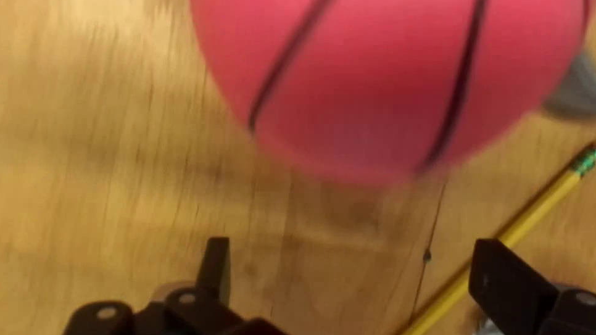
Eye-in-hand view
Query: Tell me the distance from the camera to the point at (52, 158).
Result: ~21.0 centimetres
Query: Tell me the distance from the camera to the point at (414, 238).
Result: ~23.8 centimetres
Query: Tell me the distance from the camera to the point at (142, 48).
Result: ~20.5 centimetres
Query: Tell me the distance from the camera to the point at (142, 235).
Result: ~22.2 centimetres
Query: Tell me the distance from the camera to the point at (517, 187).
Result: ~23.7 centimetres
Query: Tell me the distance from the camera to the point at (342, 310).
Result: ~24.2 centimetres
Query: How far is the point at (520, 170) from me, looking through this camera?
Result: ~23.5 centimetres
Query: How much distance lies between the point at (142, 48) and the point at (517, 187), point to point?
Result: ~19.5 centimetres
